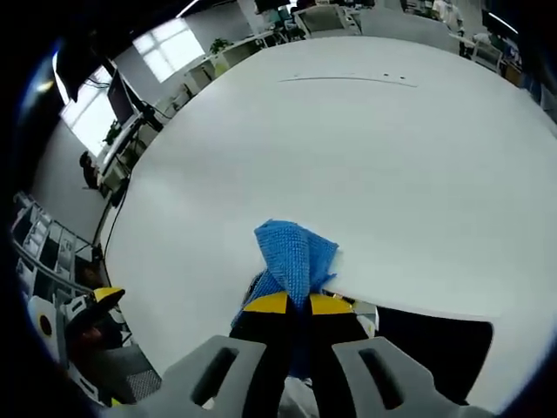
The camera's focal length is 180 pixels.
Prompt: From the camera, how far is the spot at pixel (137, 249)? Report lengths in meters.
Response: 0.235 m.

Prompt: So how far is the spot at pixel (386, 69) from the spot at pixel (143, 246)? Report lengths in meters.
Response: 0.602 m.

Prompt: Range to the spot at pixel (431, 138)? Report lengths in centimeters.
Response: 16.5 cm.

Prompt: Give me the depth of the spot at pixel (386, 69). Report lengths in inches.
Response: 10.7 in.

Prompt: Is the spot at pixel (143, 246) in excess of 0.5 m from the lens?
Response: No.

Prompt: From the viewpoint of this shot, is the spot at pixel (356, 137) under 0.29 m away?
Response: Yes.

